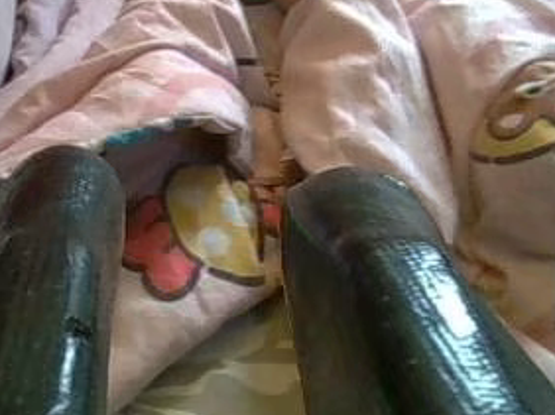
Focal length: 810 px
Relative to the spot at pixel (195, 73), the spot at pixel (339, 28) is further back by 2 inches.
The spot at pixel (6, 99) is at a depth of 15 inches.
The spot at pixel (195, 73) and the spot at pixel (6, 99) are 4 inches apart.
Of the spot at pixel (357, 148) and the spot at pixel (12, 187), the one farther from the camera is the spot at pixel (357, 148).
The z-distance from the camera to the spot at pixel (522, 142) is 15 inches.
